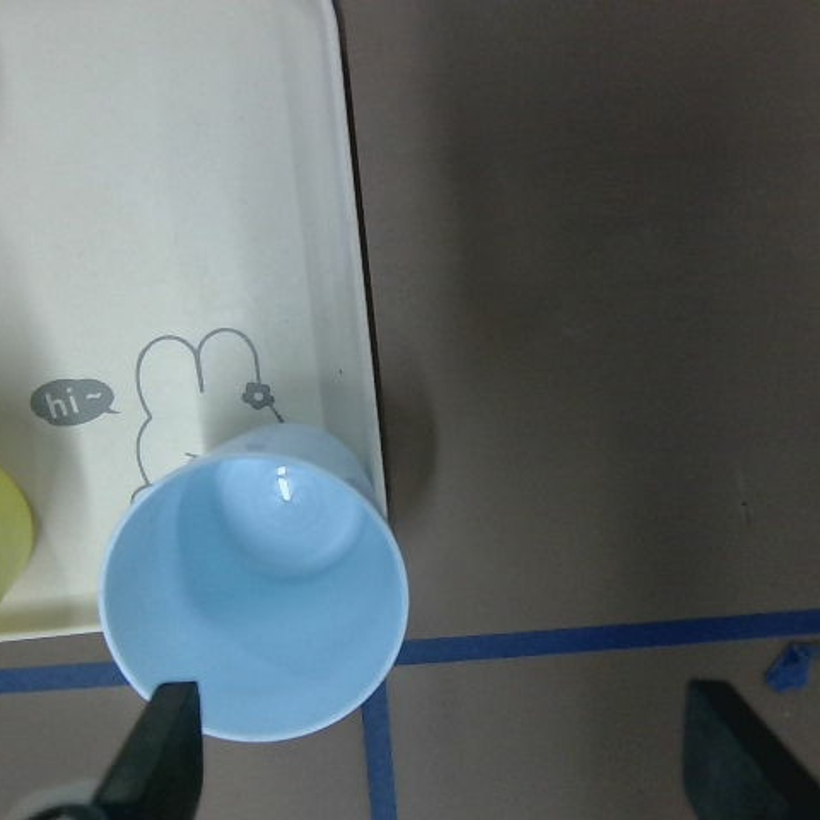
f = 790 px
**Question:** Please estimate how far the pale blue IKEA cup lies ahead of the gripper tips along its pointing axis. Answer in inches. Use a full sentence.
**Answer:** To be level with the pale blue IKEA cup, the gripper must still advance 4.2 inches.

**Question:** Where's the pale blue IKEA cup relative to the claw, left or right? Use a full sentence.
**Answer:** Compared with the jaws, the pale blue IKEA cup is off to the left.

